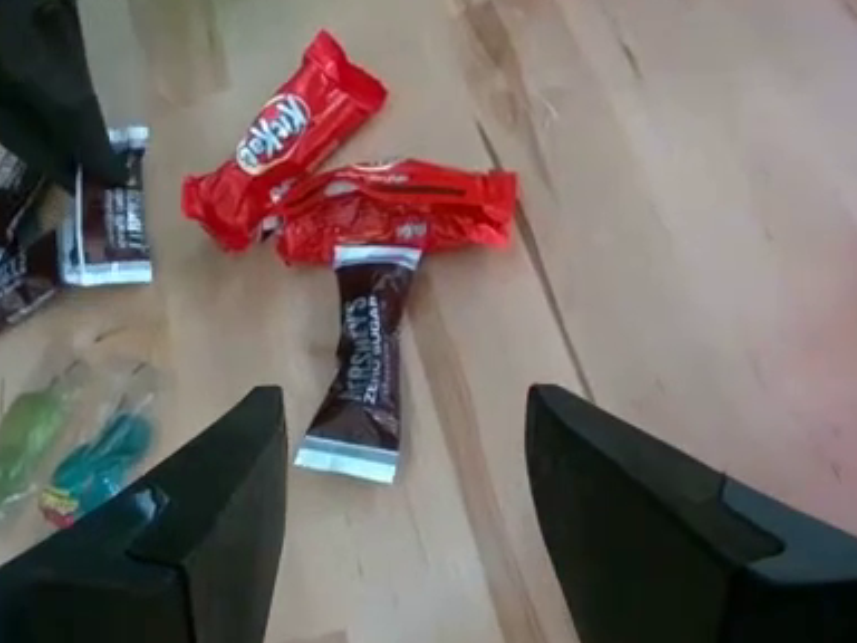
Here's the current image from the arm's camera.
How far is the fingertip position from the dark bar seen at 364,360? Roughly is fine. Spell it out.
Five inches
